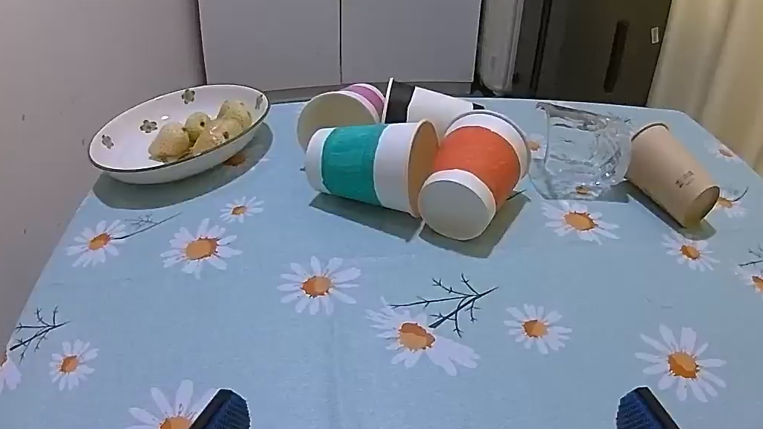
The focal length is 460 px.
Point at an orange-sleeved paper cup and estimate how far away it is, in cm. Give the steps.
Location: (480, 163)
Edges: (435, 158), (511, 192)
Apparent size = sqrt((511 - 435)^2 + (192 - 158)^2) = 83 px
Real size: about 6.2 cm
Distance from the camera = focal length * real size / apparent size = 460 * 6.2 / 83 = 34.4 cm
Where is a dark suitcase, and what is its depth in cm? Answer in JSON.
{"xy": [592, 21], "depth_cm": 108.4}
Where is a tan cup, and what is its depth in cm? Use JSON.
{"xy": [663, 170], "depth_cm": 37.4}
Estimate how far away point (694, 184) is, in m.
0.354
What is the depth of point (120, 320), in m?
0.256
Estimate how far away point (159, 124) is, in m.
0.457
